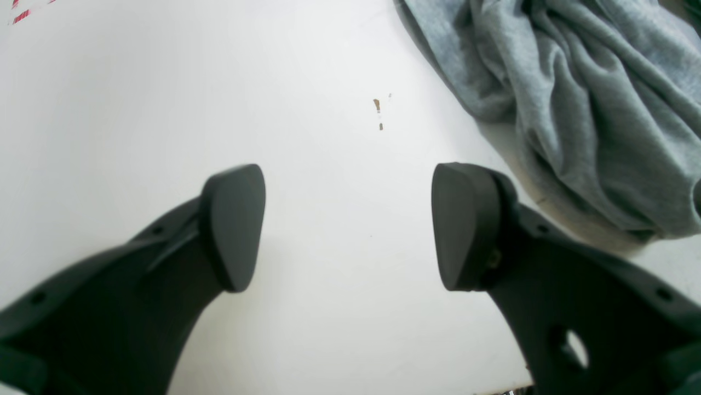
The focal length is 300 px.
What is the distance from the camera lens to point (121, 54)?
23.8 cm

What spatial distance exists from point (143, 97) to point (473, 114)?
251mm

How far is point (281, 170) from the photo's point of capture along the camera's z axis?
0.21m

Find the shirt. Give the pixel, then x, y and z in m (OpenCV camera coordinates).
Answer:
(602, 110), at (0.148, -0.054, 0.177)

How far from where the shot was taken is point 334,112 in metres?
0.22

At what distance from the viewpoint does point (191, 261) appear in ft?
0.25

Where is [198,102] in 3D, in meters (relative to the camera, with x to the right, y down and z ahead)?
(-0.121, -0.075, 0.228)

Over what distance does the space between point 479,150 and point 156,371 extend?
0.662 feet

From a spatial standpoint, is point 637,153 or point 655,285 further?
point 637,153

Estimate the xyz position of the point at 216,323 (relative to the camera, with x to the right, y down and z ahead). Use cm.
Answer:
(-9.4, 8.3, 20.0)

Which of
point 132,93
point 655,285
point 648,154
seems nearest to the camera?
point 655,285

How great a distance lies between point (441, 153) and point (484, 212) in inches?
5.45

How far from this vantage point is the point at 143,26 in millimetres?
241

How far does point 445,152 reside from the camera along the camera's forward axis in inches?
8.05

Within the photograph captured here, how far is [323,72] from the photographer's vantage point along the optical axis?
222mm

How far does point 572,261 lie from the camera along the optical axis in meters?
0.06

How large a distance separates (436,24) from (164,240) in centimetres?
22.1
